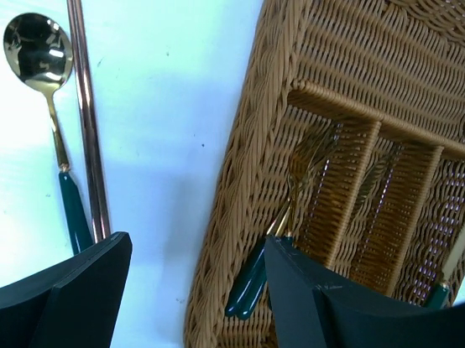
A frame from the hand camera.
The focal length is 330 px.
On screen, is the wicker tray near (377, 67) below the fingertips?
No.
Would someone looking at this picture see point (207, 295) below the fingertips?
Yes.
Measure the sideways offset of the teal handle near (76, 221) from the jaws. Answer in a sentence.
Relative to the jaws, the side-to-side position of the teal handle near (76, 221) is 93 mm left.
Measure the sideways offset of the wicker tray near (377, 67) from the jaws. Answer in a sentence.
Relative to the jaws, the side-to-side position of the wicker tray near (377, 67) is 164 mm right.
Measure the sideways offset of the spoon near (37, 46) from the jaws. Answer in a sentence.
Relative to the jaws, the side-to-side position of the spoon near (37, 46) is 97 mm left.
